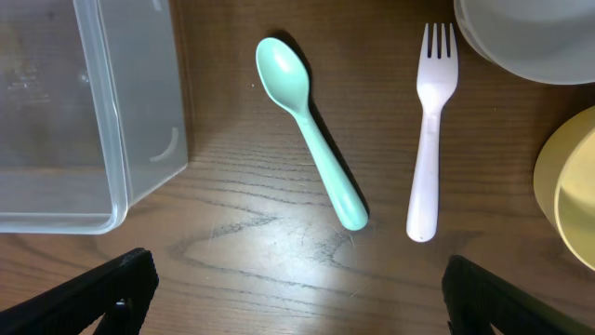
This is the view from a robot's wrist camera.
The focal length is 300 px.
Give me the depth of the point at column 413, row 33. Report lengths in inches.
Roughly 8.1 in

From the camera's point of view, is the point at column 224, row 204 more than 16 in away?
No

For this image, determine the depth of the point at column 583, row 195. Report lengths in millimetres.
Roughly 211 mm

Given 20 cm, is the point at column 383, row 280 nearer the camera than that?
No

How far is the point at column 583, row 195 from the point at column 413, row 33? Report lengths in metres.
Roughly 0.166 m

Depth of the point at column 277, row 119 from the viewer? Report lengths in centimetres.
Roughly 23.5 cm

